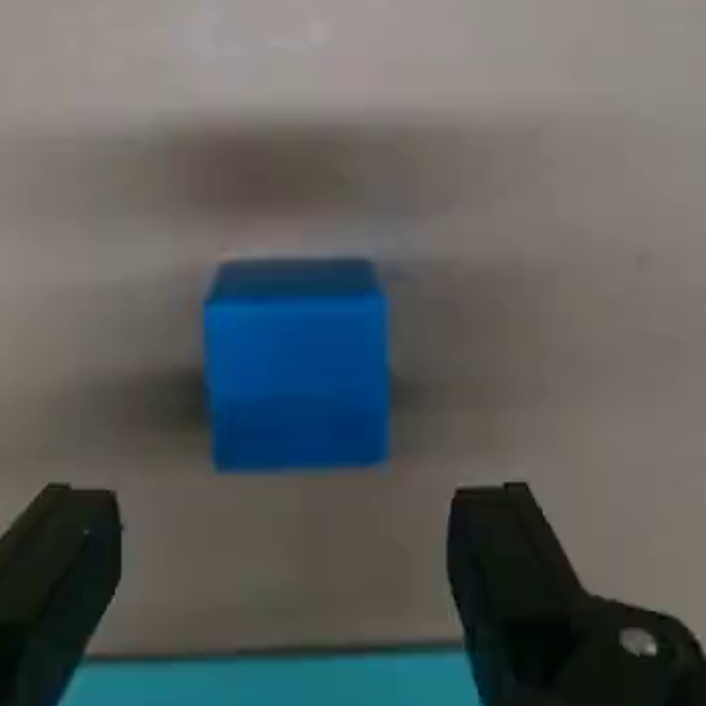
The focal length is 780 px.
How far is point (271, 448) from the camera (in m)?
0.21
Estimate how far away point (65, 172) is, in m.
0.24
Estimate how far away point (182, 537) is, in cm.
26.9
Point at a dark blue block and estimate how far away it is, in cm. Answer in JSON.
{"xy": [297, 362], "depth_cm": 20.8}
